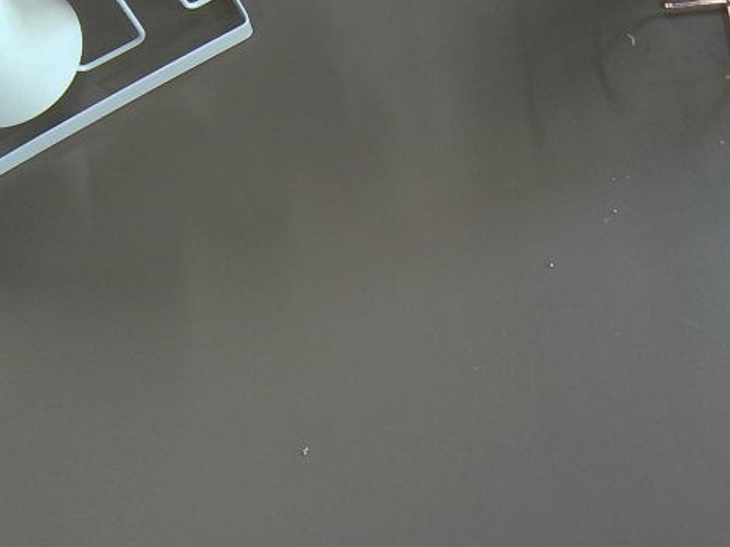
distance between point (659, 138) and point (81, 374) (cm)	35.8
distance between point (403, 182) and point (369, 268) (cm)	5.5
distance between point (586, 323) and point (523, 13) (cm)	19.1
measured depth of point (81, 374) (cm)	40.0
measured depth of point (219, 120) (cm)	42.5
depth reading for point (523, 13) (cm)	43.7
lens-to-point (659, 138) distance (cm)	42.4
